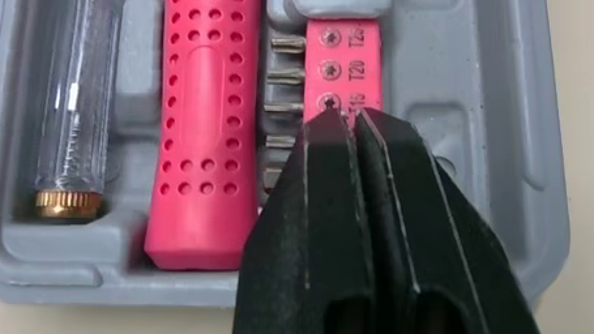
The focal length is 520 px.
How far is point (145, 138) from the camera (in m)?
0.123
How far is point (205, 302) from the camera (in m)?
0.095
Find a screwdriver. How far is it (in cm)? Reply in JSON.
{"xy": [204, 206], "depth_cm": 9.9}
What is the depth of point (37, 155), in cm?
10.6
